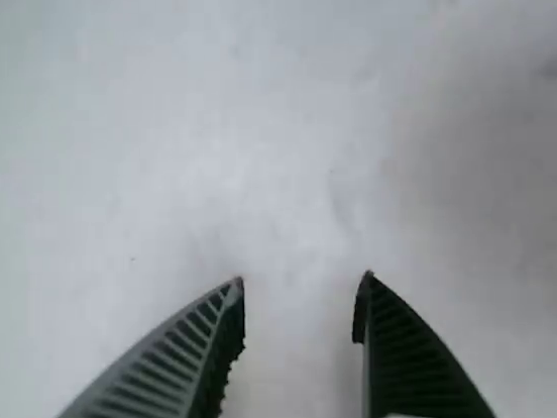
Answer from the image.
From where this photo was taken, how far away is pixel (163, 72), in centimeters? The depth is 22.9 cm.
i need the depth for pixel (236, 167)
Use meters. It's 0.187 m away.
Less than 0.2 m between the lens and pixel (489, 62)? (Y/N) Y.
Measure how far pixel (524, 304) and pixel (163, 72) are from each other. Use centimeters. It comes to 18.8 cm.
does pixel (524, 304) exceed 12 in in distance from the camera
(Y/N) N.
